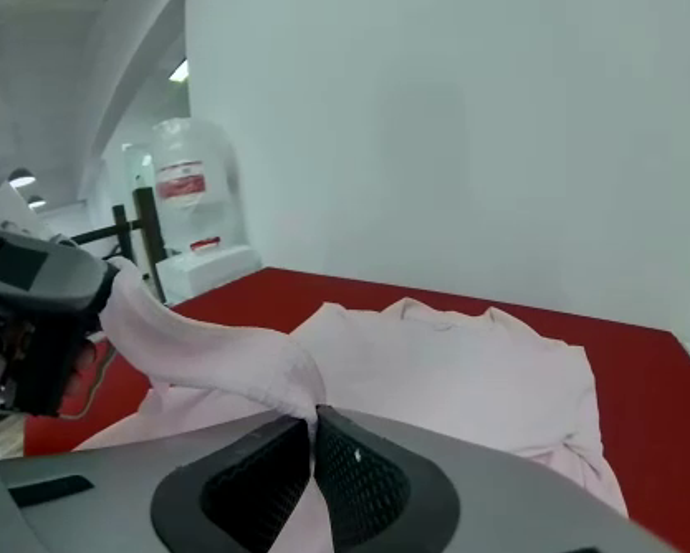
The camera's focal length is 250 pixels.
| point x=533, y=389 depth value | 266 millimeters |
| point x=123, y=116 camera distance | 1734 millimeters |
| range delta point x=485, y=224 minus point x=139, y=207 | -1077 millimeters |
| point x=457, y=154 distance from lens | 490 millimeters |
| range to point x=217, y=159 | 733 millimeters |
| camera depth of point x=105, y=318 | 90 millimeters |
